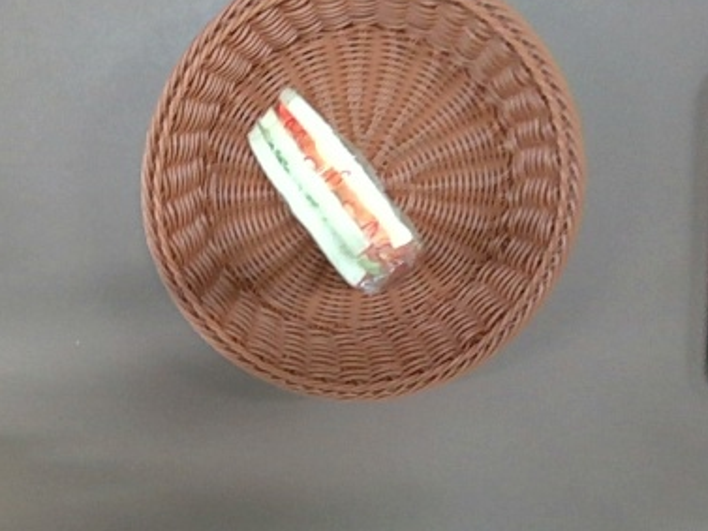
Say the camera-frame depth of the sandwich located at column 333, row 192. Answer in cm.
44.8 cm
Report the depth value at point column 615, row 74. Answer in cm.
54.5 cm
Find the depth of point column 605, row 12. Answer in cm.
53.6 cm
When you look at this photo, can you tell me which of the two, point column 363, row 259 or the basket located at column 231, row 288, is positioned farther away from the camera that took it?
The basket located at column 231, row 288
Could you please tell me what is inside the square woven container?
The woven container is actually round, and it holds what looks like a wrapped sandwich.
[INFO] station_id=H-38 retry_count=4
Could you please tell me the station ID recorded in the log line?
The station ID recorded is H-38.
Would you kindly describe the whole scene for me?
A round, reddish-brown woven basket sits on a plain grey surface, seen from above. Inside it lies what looks like a wrapped sandwich with white, red and green layers. A dark shape is just visible at the right edge of the photo.
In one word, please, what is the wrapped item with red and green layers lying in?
Basket
